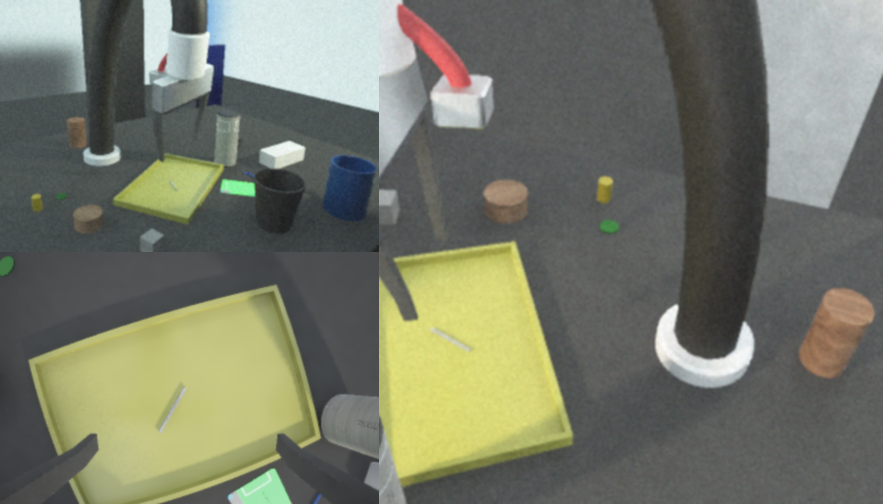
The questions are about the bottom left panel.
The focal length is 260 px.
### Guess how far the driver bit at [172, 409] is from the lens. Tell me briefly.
It's roughly 9 inches from the lens.

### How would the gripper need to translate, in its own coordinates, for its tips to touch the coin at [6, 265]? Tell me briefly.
Head 7 inches left, 5 inches up and 3 inches forward.

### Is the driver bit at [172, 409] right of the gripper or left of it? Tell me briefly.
It's left for the driver bit at [172, 409].

